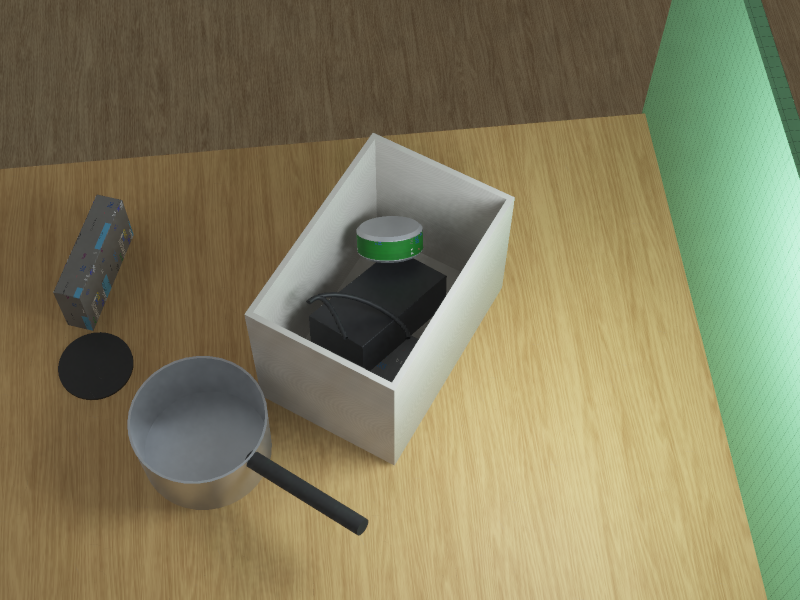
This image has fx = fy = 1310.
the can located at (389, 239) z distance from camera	5.4 ft
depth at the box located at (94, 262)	5.6 ft
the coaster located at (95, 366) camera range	5.7 ft
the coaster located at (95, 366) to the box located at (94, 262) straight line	0.5 ft
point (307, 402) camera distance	5.4 ft
